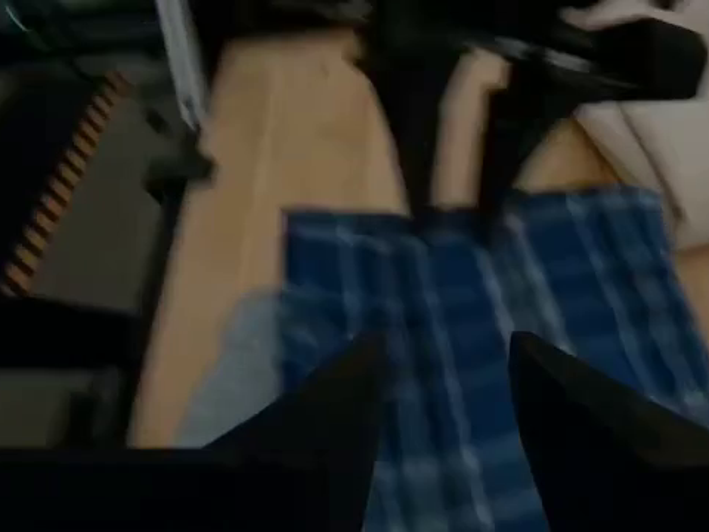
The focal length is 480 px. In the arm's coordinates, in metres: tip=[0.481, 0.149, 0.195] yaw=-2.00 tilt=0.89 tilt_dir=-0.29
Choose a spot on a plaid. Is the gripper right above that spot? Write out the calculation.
Plaid: at (572, 281)
Where the gripper would land: (478, 465)
Gap right in the image ≈ 0.049 m
Gap up in the image ≈ 0.062 m
Image right, in the arm's axes = (cos(yaw), sin(yaw)) = (cos(-2.00), sin(-2.00)) = (-0.416, -0.909)
Image up, in the arm's axes = (-sin(yaw), cos(yaw)) = (0.909, -0.416)
Move = gap right × image right + gap up × image up = 0.049 × (-0.416, -0.909) + 0.062 × (0.909, -0.416) = (0.036, -0.070) m
New position = tip + move = (0.481, 0.149) + (0.036, -0.070) = (0.517, 0.079) m
Length of the move = √(0.036² + (-0.070)²) = 0.079 m
Lined up (within 0.02 m)? 0.079 ≥ 0.02, so no
